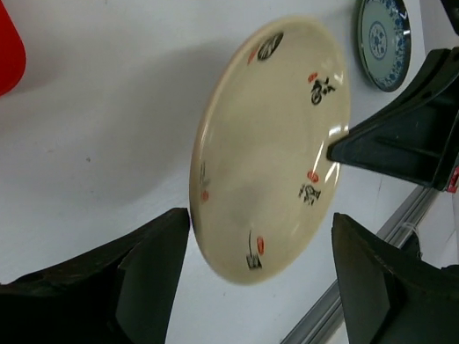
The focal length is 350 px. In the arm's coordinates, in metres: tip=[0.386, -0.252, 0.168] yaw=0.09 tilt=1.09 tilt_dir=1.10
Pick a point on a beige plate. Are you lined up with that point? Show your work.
Beige plate: at (265, 179)
Spot straight below the gripper: (212, 211)
Error right in the picture ≈ 0.050 m
Error up in the picture ≈ 0.015 m
Picture right, in the arm's axes = (cos(yaw), sin(yaw)) = (cos(0.09), sin(0.09)) = (0.996, 0.090)
Picture up, in the arm's axes = (-sin(yaw), cos(yaw)) = (-0.090, 0.996)
Move = error right × picture right + error up × picture up = 0.050 × (0.996, 0.090) + 0.015 × (-0.090, 0.996) = (0.048, 0.019) m
New position = tip + move = (0.386, -0.252) + (0.048, 0.019) = (0.434, -0.233) m
Distance to move = √(0.048² + 0.019²) = 0.052 m
Lined up (within 0.02 m)? 0.052 ≥ 0.02, so no
